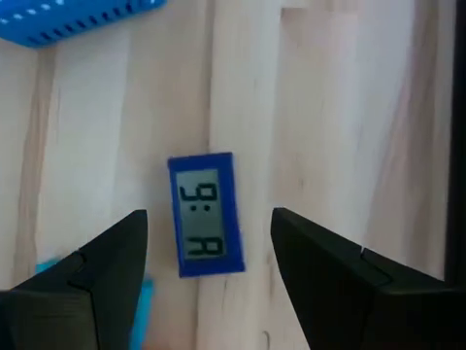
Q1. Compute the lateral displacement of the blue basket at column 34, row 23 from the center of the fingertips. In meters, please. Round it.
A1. The lateral offset of the blue basket at column 34, row 23 from the gripper fingertips is 0.09 meters left.

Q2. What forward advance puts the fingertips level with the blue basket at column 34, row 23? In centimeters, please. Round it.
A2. In the gripper's forward direction, the gap from the tips to the blue basket at column 34, row 23 measures 8 centimeters.

